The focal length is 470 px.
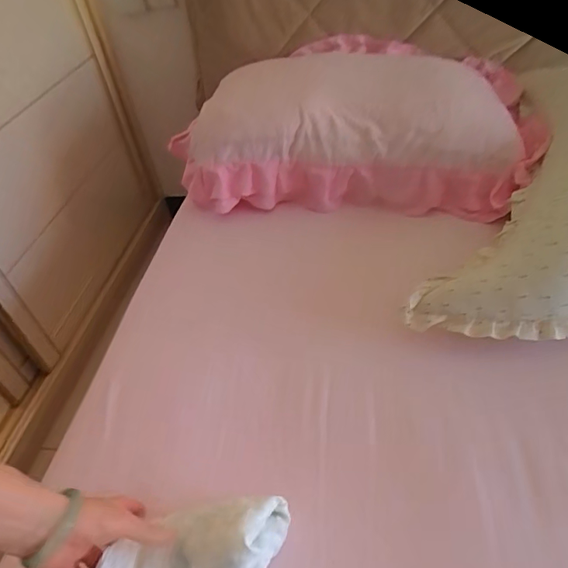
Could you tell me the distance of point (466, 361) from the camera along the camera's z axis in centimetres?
64.6

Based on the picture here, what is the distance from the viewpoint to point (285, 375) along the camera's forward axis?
71.8 cm

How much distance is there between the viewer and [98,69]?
4.448 ft

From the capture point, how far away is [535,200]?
30.22 inches

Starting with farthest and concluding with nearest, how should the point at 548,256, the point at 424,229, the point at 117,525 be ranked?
the point at 424,229
the point at 548,256
the point at 117,525

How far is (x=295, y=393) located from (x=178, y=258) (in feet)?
1.101

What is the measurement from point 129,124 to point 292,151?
76.7cm

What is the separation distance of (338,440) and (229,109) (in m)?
0.745

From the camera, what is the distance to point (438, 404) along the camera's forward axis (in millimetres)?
649

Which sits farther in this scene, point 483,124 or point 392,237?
point 392,237

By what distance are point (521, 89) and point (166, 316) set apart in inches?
37.08

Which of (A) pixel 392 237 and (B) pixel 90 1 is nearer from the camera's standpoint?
(A) pixel 392 237

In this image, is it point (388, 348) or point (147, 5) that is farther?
point (147, 5)

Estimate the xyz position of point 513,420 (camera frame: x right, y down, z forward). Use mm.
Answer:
(302, 179, 614)

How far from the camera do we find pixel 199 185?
0.952 meters

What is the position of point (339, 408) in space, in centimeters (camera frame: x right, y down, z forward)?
(8.2, 18.4, 68.9)

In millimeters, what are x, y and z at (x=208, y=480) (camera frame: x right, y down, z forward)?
(-110, 285, 675)

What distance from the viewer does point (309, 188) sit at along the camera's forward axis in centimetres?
93.8

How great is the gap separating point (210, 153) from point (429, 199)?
44.2 centimetres

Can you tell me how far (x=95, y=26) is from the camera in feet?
4.102

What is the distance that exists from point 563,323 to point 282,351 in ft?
1.295

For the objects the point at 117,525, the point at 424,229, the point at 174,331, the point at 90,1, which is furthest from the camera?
the point at 90,1

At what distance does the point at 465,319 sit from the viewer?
645 millimetres
